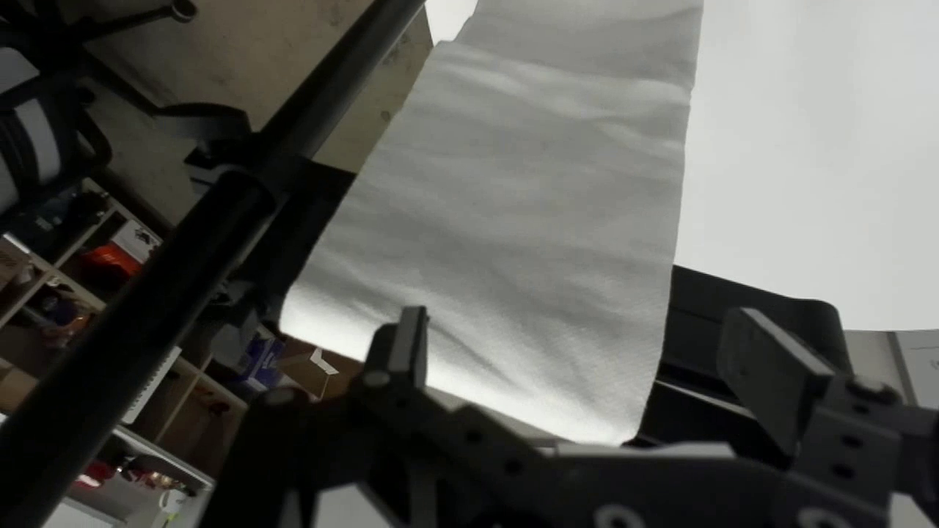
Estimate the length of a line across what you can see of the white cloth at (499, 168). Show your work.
Actual size ≈ 14.8 cm
Edge pixels: (389, 127), (676, 235)
Size in the image = √((676 − 389)² + (235 − 127)²) = 307 px
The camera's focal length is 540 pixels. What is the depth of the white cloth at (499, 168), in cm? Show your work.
Depth = focal length × actual size / size in the image = 540 × 14.8 / 307 = 26.0 cm
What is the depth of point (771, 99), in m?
0.540
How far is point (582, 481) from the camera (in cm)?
7.9
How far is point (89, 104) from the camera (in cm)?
188.3
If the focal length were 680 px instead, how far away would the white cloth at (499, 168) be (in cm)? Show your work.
Depth = focal length × actual size / size in the image = 680 × 14.8 / 307 = 32.8 cm
